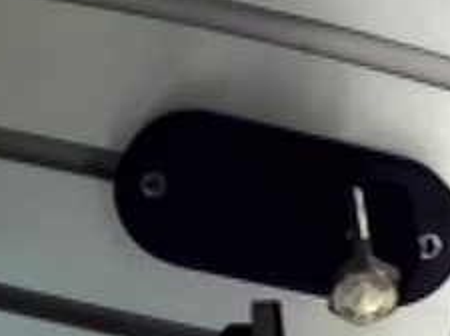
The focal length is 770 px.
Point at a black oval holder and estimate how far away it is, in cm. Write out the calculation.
Position in the image: (233, 187)
Opposite edges: (274, 284), (306, 134)
Size in the image = √((306 - 274)² + (284 - 134)²) = 153 px
True size ≈ 4.4 cm
Depth = focal length × true size / size in the image = 770 × 4.4 / 153 = 22.1 cm
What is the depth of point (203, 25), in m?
0.214
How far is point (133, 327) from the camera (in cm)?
24.8
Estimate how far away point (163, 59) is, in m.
0.213
